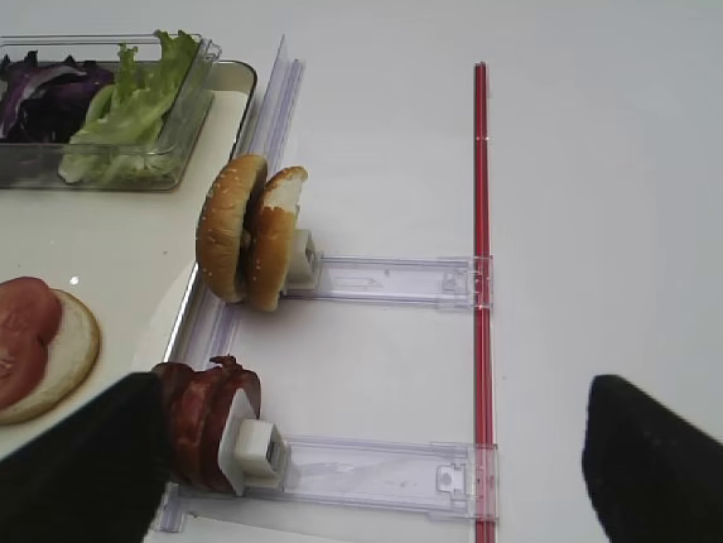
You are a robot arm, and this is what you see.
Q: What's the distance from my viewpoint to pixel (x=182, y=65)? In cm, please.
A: Maybe 48.4 centimeters.
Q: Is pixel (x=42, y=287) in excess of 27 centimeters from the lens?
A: yes
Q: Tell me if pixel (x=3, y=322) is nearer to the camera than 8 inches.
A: no
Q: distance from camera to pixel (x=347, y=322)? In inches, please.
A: Roughly 15.5 inches.
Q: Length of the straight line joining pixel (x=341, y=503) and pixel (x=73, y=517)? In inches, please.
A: My estimate is 10.2 inches.
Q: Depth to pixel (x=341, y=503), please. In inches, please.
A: The depth is 13.0 inches.
